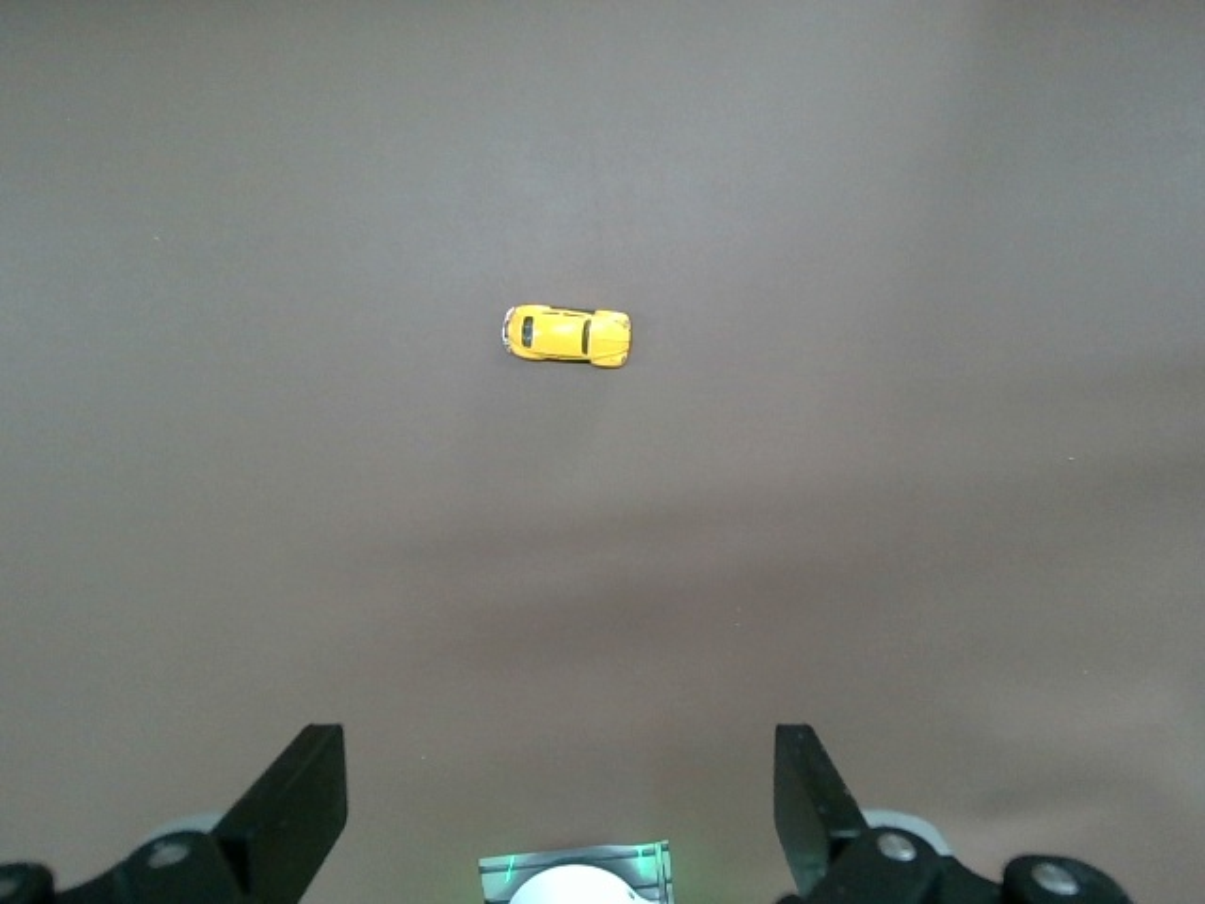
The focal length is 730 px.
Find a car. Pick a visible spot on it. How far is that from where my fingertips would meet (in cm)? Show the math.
Where the fingertips would meet: pixel (562, 736), depth ≈ 16.4 cm
Car: pixel (567, 334), depth ≈ 62.4 cm
Ahead = object depth - fingertip depth = 62.4 - 16.4 = 46.0 cm
Right of the fingertips ≈ -2.4 cm
Down from the fingertips ≈ -17.0 cm
Straight-line distance = √(ahead² + right² + down²) = √(46.0² + (-2.4)² + (-17.0)²) = 49.1 cm
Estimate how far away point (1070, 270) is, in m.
0.639
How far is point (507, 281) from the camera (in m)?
0.631
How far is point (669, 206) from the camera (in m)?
0.621
